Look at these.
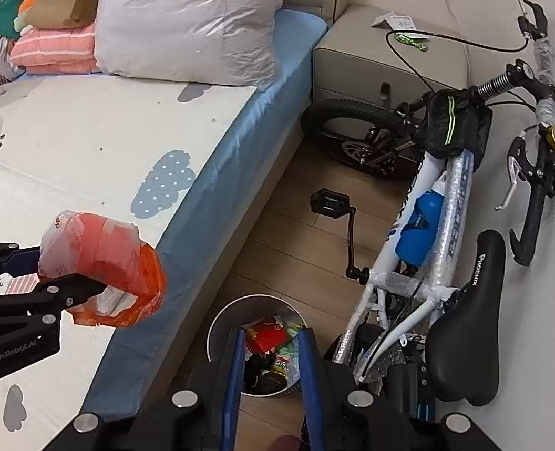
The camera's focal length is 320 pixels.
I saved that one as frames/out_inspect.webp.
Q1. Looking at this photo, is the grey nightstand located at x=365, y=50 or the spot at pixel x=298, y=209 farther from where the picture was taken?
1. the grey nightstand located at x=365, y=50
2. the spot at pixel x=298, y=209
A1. 2

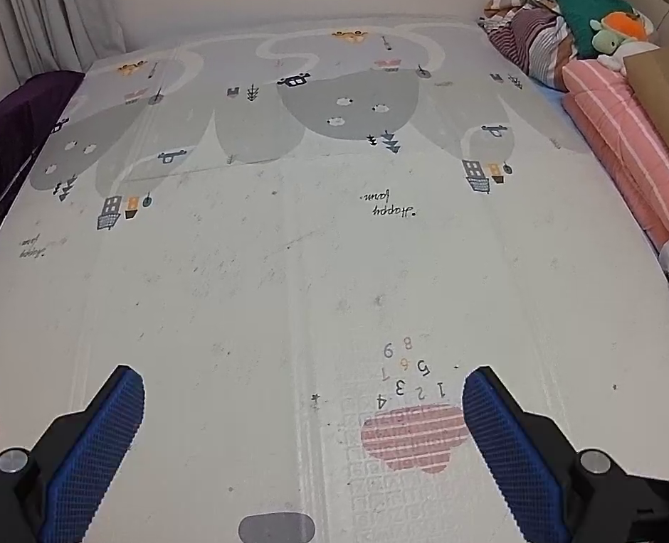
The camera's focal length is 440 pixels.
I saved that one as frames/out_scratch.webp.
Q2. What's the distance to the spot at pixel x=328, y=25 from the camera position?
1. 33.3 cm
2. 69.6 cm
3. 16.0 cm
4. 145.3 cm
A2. 4

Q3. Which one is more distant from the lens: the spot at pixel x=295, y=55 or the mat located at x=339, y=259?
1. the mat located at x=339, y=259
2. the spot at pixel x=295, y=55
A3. 2

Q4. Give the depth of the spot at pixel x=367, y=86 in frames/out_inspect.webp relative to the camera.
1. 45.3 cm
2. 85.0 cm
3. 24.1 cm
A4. 2

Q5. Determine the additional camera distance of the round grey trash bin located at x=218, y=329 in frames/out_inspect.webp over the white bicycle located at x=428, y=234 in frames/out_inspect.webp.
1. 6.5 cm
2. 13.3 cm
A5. 2

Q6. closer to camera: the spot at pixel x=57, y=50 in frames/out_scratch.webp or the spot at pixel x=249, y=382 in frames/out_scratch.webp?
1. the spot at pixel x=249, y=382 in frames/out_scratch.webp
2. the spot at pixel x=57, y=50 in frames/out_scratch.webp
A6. 1

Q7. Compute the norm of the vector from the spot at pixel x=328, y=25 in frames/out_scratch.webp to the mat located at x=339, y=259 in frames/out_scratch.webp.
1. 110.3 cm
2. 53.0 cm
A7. 1

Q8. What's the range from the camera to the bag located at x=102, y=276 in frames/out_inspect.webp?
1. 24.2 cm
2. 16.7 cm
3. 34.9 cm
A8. 2

